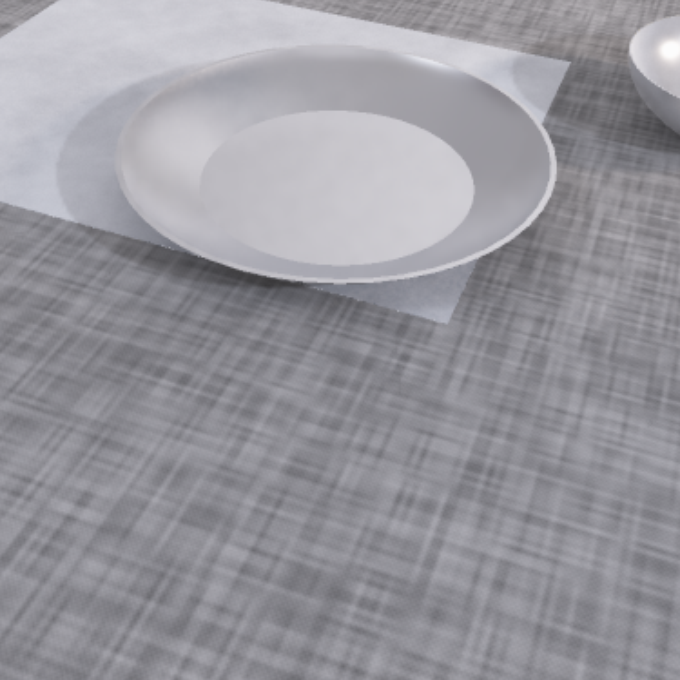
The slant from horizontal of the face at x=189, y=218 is 27 deg.
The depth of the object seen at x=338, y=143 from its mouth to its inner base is 25 millimeters.
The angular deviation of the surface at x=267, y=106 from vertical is 64 deg.
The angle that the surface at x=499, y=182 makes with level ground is 27 deg.
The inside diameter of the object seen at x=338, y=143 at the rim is 241 millimeters.
